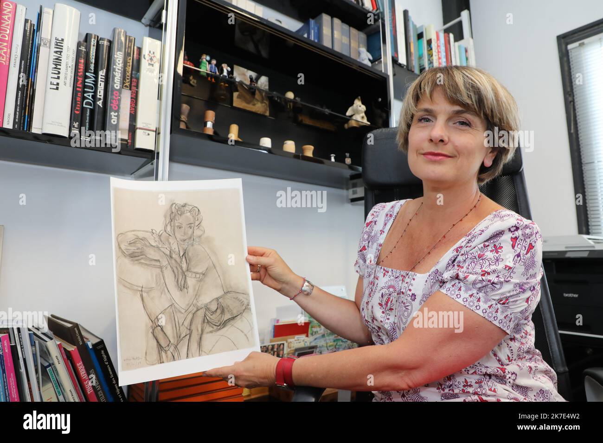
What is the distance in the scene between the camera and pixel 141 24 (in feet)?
4.55

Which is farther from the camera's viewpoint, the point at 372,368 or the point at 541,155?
the point at 541,155

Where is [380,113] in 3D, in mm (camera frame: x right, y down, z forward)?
(377, -517, 1771)

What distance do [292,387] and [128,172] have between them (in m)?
0.97

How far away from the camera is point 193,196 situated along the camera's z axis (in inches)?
36.2

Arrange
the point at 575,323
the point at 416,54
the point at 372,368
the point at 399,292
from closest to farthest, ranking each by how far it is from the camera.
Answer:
the point at 372,368, the point at 399,292, the point at 575,323, the point at 416,54

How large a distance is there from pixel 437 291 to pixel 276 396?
876mm

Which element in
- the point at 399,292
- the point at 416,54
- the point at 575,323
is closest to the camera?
the point at 399,292

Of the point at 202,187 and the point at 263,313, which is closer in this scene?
the point at 202,187

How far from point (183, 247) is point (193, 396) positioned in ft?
1.65

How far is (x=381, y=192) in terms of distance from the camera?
131 cm

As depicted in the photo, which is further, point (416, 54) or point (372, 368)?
point (416, 54)

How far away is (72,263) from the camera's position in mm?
1238

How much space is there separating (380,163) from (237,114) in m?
0.69

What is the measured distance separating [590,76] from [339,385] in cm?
237

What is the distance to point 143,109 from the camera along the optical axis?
1149 millimetres

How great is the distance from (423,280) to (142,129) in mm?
928

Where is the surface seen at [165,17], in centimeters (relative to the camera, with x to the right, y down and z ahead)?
(-45, -67, 122)

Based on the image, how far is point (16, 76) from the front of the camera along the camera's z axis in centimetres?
98

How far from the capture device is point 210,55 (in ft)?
5.08

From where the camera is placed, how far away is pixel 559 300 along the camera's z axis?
5.01 ft

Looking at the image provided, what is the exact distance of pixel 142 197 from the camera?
0.86 meters

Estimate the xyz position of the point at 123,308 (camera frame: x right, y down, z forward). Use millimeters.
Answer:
(-372, 182, 774)
